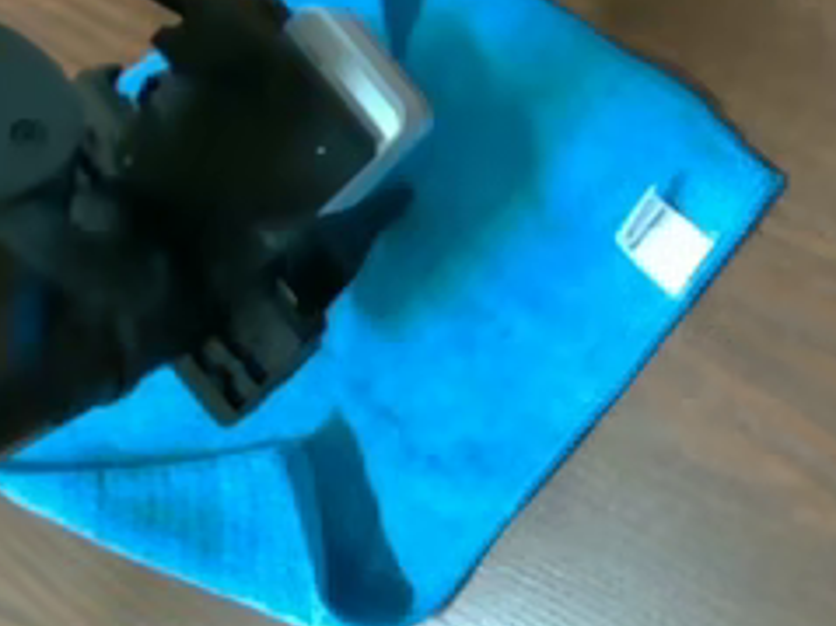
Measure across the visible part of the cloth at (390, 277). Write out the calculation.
True size ≈ 24.5 cm
Endpoints: (185, 577), (570, 14)
Apparent size = sqrt((570 - 185)^2 + (577 - 14)^2) = 682 px
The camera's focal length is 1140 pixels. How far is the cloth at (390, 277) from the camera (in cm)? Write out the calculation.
Distance from the camera = focal length * true size / apparent size = 1140 * 24.5 / 682 = 41.0 cm
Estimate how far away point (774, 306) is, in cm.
36.2
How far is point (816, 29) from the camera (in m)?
0.36
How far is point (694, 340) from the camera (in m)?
0.37
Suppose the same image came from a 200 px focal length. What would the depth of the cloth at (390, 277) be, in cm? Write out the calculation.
Distance from the camera = focal length * true size / apparent size = 200 * 24.5 / 682 = 7.2 cm
